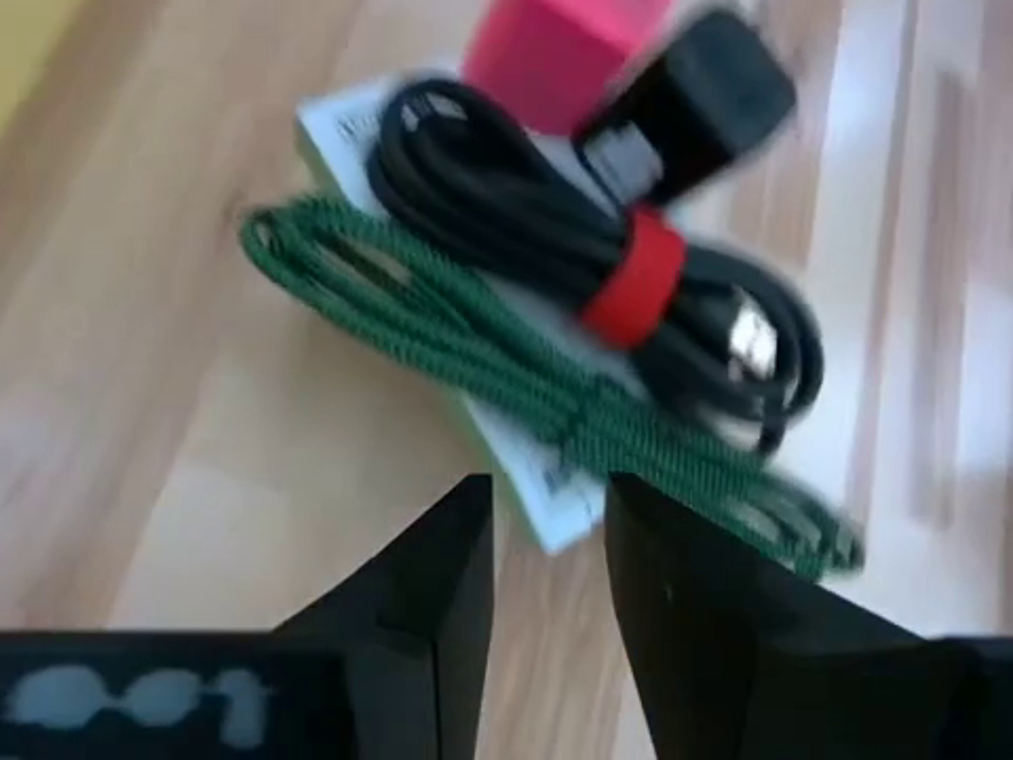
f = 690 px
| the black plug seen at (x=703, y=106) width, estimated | 27 mm |
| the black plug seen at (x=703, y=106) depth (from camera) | 143 mm |
